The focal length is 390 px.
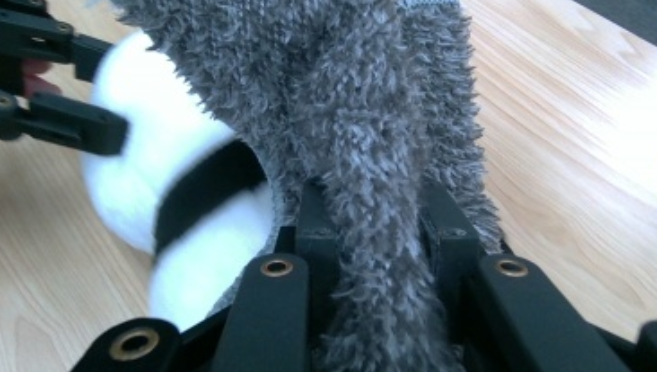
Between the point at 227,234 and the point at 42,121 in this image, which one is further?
the point at 42,121

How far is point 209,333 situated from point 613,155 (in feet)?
0.972

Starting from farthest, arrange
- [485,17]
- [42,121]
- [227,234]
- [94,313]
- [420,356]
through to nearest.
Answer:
1. [485,17]
2. [94,313]
3. [42,121]
4. [227,234]
5. [420,356]

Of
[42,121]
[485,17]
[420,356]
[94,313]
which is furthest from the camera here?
[485,17]

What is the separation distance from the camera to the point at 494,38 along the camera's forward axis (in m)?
0.316

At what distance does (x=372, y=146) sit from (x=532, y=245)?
0.655 ft

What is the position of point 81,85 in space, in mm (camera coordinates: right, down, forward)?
(-201, -82, 321)

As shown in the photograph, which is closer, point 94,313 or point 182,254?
point 182,254

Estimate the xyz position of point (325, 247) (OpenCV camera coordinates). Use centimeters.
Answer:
(0.0, 1.2, 7.7)

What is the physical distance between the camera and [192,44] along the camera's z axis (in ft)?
0.355

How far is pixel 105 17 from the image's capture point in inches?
14.03

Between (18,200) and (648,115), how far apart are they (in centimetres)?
45.5

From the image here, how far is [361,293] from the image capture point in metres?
0.076

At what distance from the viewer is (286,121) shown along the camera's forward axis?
0.113 metres

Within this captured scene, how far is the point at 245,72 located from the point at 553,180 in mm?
230

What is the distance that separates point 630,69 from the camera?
293 millimetres

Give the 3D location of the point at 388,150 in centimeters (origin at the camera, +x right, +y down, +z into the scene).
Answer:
(1.3, -0.8, 8.5)

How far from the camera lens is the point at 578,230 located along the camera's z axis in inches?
9.51

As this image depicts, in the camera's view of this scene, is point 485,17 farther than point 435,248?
Yes

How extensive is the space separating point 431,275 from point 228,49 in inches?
3.20

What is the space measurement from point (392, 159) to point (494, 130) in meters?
0.223

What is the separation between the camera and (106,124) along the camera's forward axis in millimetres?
177

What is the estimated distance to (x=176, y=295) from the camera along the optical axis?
0.420 ft
